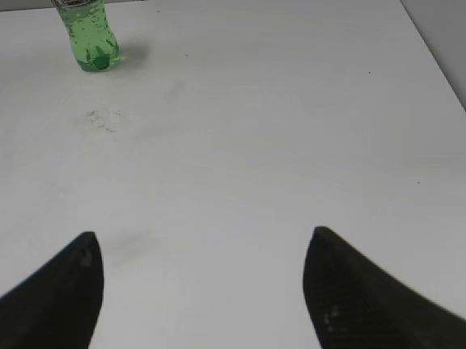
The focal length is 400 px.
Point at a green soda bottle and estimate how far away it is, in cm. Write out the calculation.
Location: (95, 44)
Endpoints: (71, 38), (107, 24)
Size in the image = sqrt((107 - 71)^2 + (38 - 24)^2) = 39 px
Real size ≈ 5.0 cm
Distance = focal length * real size / size in the image = 400 * 5.0 / 39 = 51.3 cm
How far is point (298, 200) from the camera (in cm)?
40.0
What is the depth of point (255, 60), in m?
0.530
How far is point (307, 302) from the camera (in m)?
0.120
